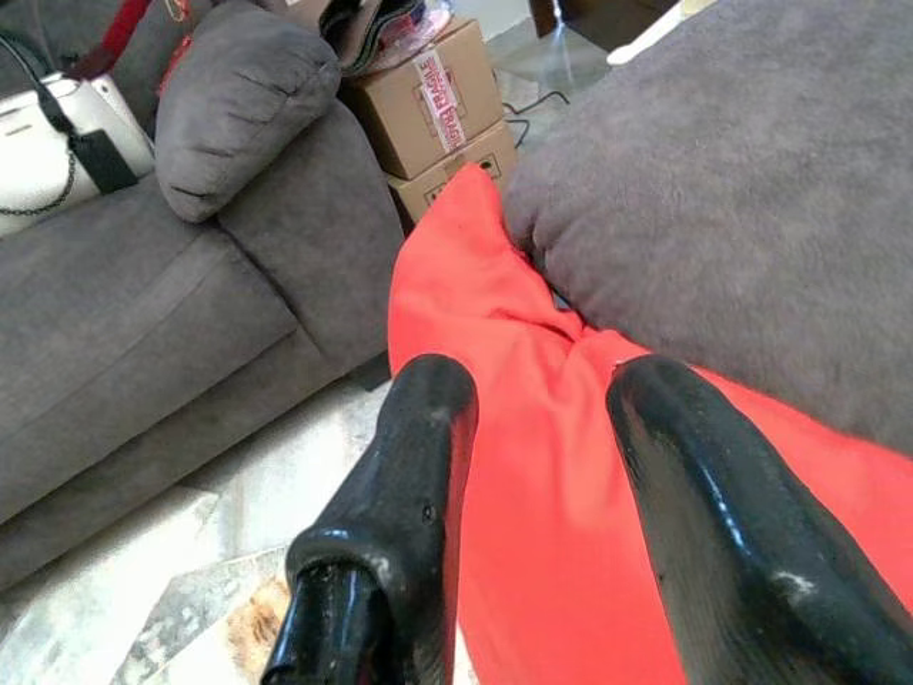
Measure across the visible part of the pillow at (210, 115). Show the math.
True size ≈ 24.0 cm
Endpoints: (156, 167), (302, 29)
Size in pixels = √((302 − 156)² + (167 − 29)²) = 201 px
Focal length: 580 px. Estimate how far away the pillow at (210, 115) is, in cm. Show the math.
Depth = focal length × true size / size in pixels = 580 × 24.0 / 201 = 69.3 cm
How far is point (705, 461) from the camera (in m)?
0.070
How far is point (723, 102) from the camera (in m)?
0.254
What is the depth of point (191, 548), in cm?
91.4
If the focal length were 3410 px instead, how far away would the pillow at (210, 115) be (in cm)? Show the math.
Depth = focal length × true size / size in pixels = 3410 × 24.0 / 201 = 407.2 cm
